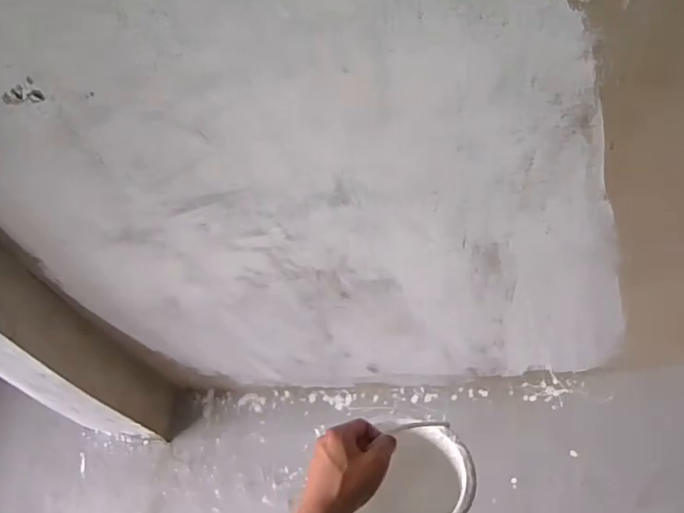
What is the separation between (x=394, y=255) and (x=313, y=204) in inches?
8.33

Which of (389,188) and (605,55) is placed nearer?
(605,55)

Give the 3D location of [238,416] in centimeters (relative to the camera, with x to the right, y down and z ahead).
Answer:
(-39.8, 57.9, 199.3)

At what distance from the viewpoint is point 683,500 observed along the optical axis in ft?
4.18

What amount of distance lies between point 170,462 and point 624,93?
1.94m

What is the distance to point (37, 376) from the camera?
165.7 cm

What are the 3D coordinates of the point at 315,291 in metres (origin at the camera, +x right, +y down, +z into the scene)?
(-0.062, 0.082, 1.330)

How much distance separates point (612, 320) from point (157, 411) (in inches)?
61.97

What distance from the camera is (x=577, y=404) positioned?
61.46 inches

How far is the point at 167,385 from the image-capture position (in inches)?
77.55

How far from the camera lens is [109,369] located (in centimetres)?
179.9

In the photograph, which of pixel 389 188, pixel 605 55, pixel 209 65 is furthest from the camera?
pixel 389 188

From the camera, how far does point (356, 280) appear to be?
1.27 m

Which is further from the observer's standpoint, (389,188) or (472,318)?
(472,318)

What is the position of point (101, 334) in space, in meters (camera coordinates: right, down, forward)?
(-0.808, 0.269, 1.751)

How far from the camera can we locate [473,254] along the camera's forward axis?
3.653 feet

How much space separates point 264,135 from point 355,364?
0.91 m

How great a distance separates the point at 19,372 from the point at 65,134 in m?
0.98

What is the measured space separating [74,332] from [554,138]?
1.55m

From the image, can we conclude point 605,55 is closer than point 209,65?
Yes

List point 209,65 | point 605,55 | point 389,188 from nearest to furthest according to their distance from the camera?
point 605,55 < point 209,65 < point 389,188

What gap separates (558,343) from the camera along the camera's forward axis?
1439 millimetres

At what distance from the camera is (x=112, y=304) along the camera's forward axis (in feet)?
5.34
